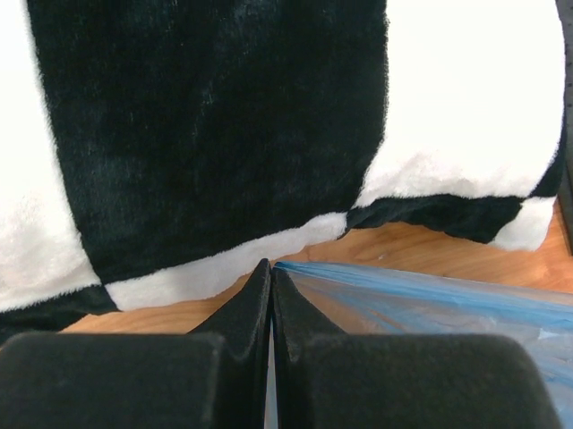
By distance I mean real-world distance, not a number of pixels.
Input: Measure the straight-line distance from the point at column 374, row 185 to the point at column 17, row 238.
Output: 18.0 centimetres
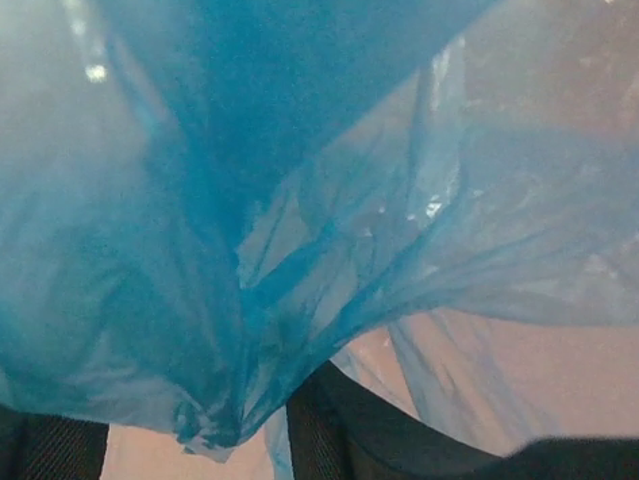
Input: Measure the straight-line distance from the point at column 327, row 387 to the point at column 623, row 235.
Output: 14.1 centimetres
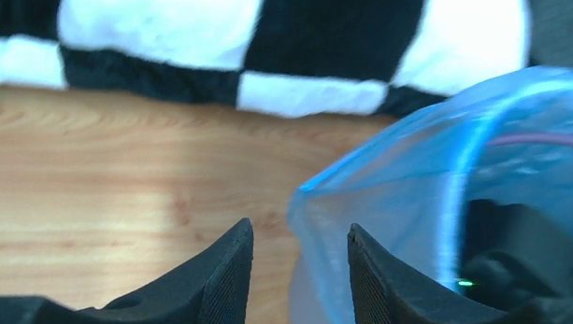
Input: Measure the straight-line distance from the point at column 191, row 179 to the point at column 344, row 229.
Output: 23.0 centimetres
